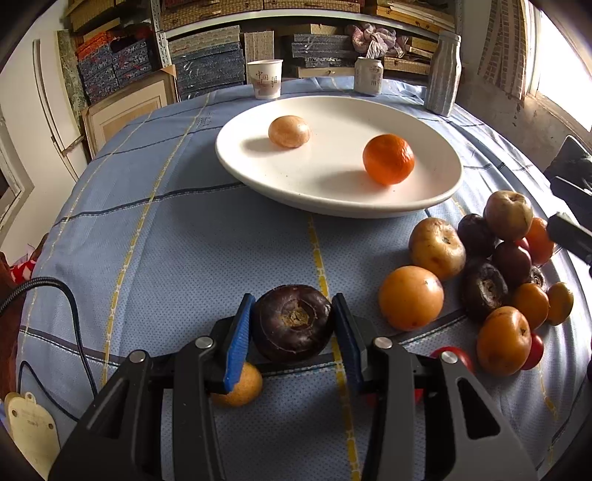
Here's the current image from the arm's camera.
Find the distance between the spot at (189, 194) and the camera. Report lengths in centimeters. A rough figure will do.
About 20 centimeters
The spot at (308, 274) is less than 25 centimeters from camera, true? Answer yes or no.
Yes
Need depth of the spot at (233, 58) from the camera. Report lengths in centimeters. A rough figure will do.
About 89 centimeters
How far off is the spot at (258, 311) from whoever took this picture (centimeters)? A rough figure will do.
About 11 centimeters
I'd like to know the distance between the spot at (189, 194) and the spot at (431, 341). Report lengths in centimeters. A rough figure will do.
About 23 centimeters
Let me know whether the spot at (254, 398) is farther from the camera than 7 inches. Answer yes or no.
No
